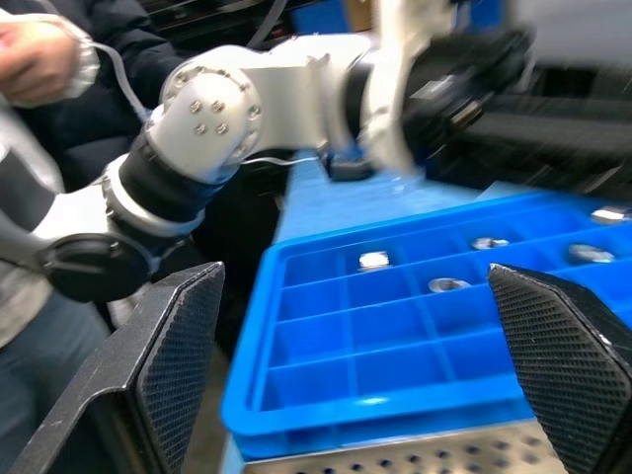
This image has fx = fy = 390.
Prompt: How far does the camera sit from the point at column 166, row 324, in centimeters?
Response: Approximately 6.9 centimeters.

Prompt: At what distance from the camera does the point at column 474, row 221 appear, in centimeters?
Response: Approximately 37.2 centimeters.

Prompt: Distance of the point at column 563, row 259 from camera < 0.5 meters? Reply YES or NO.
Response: YES.

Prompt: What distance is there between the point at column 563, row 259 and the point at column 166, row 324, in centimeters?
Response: Approximately 33.2 centimeters.

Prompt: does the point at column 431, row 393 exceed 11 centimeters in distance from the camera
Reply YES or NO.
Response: YES.

